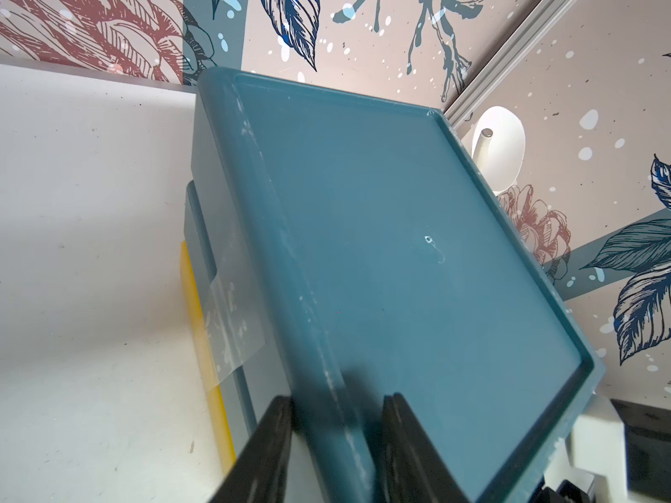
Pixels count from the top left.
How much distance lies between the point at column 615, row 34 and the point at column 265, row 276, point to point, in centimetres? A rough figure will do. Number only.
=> 79
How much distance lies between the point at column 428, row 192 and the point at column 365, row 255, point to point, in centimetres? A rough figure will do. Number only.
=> 7
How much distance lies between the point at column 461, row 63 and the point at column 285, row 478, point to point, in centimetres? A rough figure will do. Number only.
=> 84
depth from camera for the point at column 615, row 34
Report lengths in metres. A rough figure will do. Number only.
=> 0.51
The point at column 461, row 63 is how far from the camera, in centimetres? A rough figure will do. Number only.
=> 68
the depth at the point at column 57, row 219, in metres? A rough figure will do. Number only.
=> 0.27
